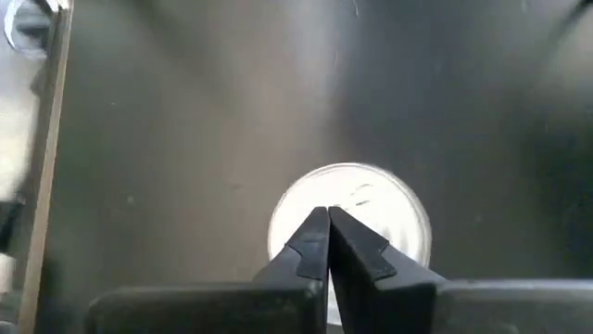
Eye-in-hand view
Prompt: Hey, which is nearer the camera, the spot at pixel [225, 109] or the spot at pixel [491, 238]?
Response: The spot at pixel [491, 238]

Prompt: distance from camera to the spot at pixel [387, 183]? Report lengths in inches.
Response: Approx. 8.0 inches

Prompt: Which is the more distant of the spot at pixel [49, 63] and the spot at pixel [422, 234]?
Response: The spot at pixel [49, 63]

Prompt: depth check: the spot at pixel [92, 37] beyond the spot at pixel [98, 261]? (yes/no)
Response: Yes

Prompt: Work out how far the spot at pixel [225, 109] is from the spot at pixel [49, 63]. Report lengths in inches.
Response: Approx. 8.1 inches

